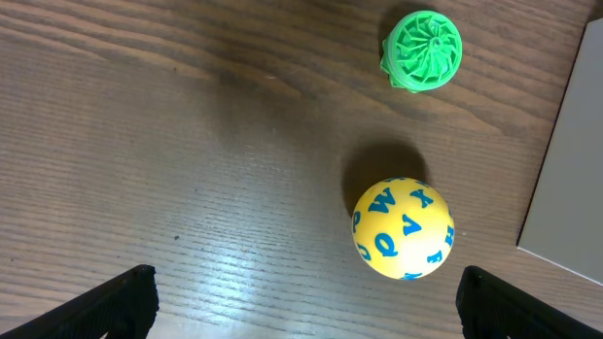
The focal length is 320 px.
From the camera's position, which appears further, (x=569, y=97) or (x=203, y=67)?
(x=569, y=97)

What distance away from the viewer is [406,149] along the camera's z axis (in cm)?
24.0

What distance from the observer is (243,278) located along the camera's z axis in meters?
0.24

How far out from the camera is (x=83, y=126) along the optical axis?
21.6 cm

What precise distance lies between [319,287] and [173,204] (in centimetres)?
12.6

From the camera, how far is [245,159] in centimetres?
22.9

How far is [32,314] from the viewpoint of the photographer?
225 millimetres

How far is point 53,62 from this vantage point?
0.691ft

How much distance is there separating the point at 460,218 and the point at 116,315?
24.4 cm

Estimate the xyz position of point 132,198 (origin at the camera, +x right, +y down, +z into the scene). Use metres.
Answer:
(-0.120, 0.021, 0.224)

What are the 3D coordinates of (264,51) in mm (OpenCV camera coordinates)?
(-26, -83, 223)

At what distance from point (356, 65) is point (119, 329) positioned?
20.9 cm

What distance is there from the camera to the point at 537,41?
0.24 m

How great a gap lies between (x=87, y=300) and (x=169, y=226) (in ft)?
0.54

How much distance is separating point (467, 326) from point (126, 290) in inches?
3.83

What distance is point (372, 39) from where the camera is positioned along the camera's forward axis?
23.0 cm

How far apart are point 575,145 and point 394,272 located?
179 millimetres

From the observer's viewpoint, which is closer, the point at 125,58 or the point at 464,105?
the point at 125,58

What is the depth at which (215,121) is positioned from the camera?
0.23m

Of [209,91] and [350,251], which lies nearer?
[209,91]

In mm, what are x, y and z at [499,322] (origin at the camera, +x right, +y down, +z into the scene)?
(50, 38, 78)
